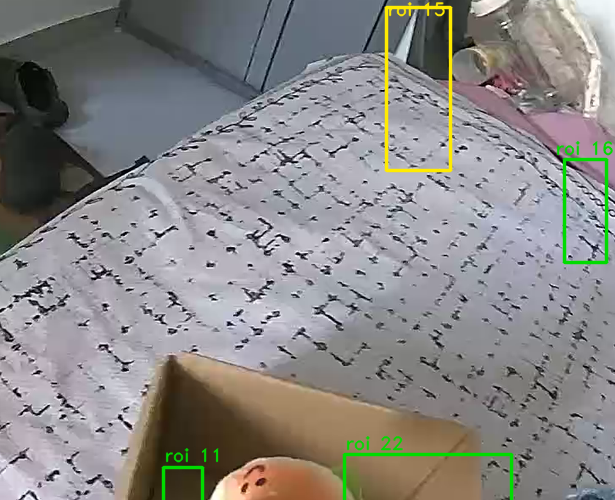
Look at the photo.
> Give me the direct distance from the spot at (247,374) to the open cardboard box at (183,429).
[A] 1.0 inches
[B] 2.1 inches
B
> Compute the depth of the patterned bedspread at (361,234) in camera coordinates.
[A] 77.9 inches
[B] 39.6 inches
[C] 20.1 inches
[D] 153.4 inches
C
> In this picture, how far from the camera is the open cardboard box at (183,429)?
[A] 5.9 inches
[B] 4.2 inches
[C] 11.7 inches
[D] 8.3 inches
C
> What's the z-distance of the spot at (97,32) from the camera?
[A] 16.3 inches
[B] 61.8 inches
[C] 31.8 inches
B
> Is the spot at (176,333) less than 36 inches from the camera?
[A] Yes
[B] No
A
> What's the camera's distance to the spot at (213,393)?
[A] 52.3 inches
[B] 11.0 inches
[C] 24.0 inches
B
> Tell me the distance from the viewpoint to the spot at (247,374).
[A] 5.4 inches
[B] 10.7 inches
B
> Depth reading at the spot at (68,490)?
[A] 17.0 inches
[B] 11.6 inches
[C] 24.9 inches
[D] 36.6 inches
B
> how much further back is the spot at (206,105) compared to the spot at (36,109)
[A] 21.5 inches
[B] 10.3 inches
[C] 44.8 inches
B
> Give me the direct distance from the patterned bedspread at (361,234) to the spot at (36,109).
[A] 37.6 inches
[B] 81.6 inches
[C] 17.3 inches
A
